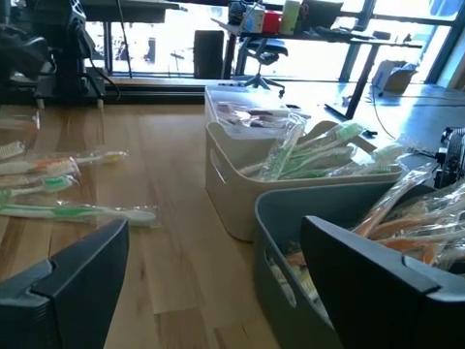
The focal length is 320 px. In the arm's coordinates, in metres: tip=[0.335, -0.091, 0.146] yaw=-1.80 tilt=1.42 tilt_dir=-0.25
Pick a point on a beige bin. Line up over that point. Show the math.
Beige bin: pixel (233, 189)
Spot straight below the gripper: below the picture
Gap right in the picture ≈ 0.038 m
Gap up in the picture ≈ 0.169 m
Picture right, in the arm's axes = (cos(yaw), sin(yaw)) = (cos(-1.80), sin(-1.80)) = (-0.227, -0.974)
Picture up, in the arm's axes = (-sin(yaw), cos(yaw)) = (0.974, -0.227)
Move = gap right × picture right + gap up × picture up = 0.038 × (-0.227, -0.974) + 0.169 × (0.974, -0.227) = (0.156, -0.075) m
Target = tip + move = (0.335, -0.091) + (0.156, -0.075) = (0.491, -0.166) m
Length of the move = √(0.156² + (-0.075)²) = 0.173 m
Already lined up (within 0.02 m)? 0.173 ≥ 0.02, so no
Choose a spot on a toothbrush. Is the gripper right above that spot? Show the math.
Toothbrush: pixel (54, 184)
Spot straight below the gripper: below the picture
Gap right in the picture ≈ -0.162 m
Gap up in the picture ≈ 0.231 m
Picture right, in the arm's axes = (cos(yaw), sin(yaw)) = (cos(-1.80), sin(-1.80)) = (-0.227, -0.974)
Picture up, in the arm's axes = (-sin(yaw), cos(yaw)) = (0.974, -0.227)
Move = gap right × picture right + gap up × picture up = -0.162 × (-0.227, -0.974) + 0.231 × (0.974, -0.227) = (0.262, 0.105) m
Target = tip + move = (0.335, -0.091) + (0.262, 0.105) = (0.597, 0.014) m
Length of the move = √(0.262² + 0.105²) = 0.282 m
Lined up (within 0.02 m)? 0.282 ≥ 0.02, so no
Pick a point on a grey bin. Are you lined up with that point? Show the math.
Grey bin: pixel (341, 204)
Spot straight below the gripper: below the picture
Gap right in the picture ≈ 0.139 m
Gap up in the picture ≈ 0.160 m
Picture right, in the arm's axes = (cos(yaw), sin(yaw)) = (cos(-1.80), sin(-1.80)) = (-0.227, -0.974)
Picture up, in the arm's axes = (-sin(yaw), cos(yaw)) = (0.974, -0.227)
Move = gap right × picture right + gap up × picture up = 0.139 × (-0.227, -0.974) + 0.160 × (0.974, -0.227) = (0.124, -0.172) m
Target = tip + move = (0.335, -0.091) + (0.124, -0.172) = (0.459, -0.263) m
Length of the move = √(0.124² + (-0.172)²) = 0.212 m
Lined up (within 0.02 m)? 0.212 ≥ 0.02, so no
